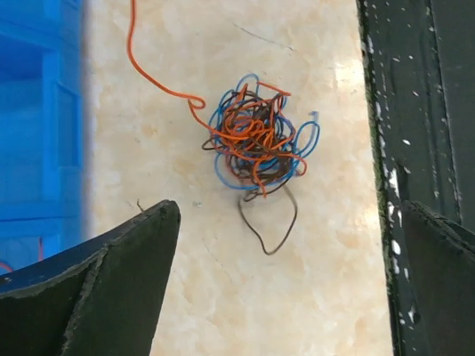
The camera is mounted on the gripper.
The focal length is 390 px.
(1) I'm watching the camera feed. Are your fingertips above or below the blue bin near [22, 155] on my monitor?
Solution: below
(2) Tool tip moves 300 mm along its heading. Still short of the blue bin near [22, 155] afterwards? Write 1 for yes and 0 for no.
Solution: 0
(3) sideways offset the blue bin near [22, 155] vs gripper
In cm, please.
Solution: 25.9 to the left
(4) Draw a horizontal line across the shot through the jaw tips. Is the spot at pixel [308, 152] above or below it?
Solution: above
